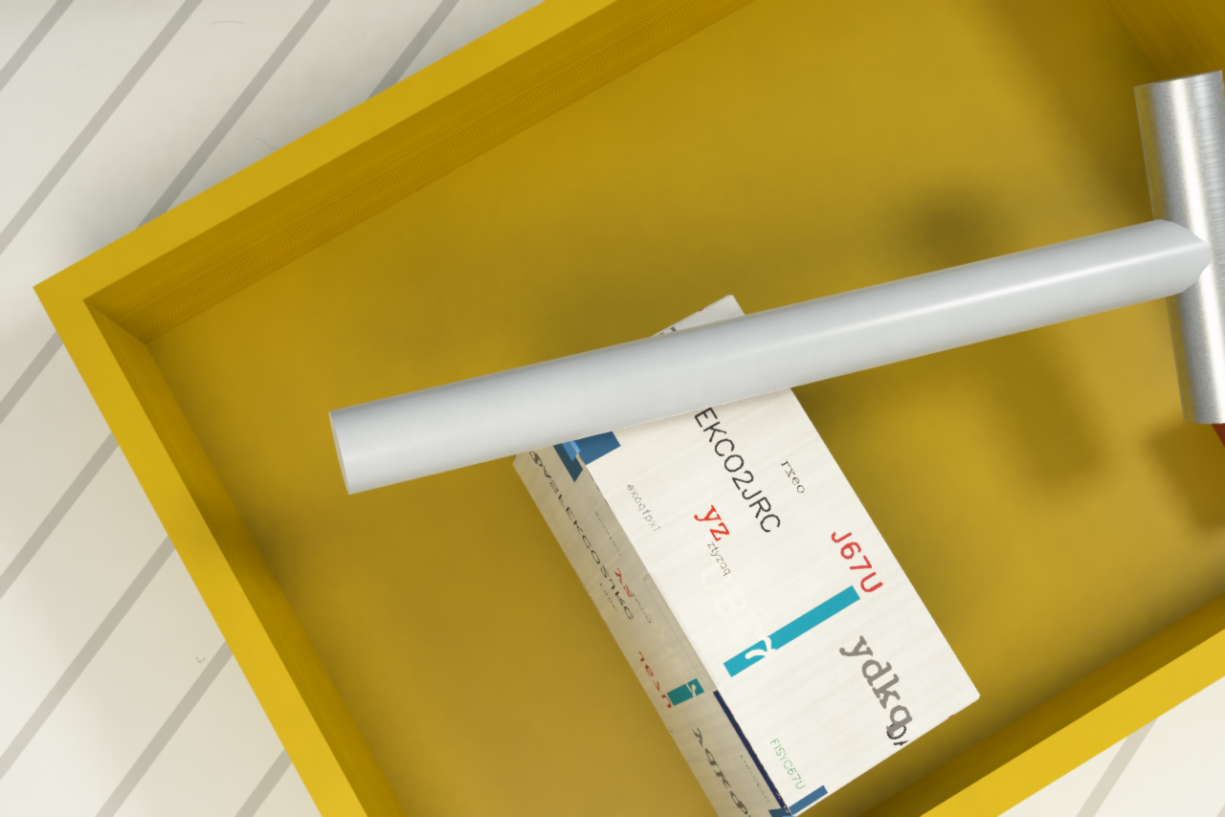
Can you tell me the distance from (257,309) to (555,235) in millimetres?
113

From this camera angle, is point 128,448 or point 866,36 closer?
point 128,448

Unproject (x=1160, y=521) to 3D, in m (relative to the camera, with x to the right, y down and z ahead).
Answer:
(0.197, 0.041, 0.599)

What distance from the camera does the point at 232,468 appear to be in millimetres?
604

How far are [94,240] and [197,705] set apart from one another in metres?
0.18

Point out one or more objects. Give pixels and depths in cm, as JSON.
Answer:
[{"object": "hammer", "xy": [853, 325], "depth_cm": 50.0}]

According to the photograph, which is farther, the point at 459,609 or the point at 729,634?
the point at 459,609

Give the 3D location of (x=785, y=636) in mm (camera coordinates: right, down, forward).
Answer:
(51, 68, 496)

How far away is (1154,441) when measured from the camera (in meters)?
0.60

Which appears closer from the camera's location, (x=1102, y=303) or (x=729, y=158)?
(x=1102, y=303)

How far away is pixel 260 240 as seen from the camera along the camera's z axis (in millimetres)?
579

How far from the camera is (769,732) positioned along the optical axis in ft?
1.60

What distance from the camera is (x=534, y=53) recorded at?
55.9cm

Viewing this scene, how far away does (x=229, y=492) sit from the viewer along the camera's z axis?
0.60 meters

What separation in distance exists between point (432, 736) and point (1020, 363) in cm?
25.1

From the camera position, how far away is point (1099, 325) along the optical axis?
61.1 centimetres

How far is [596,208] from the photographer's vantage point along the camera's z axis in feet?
2.03

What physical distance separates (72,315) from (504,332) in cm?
15.3
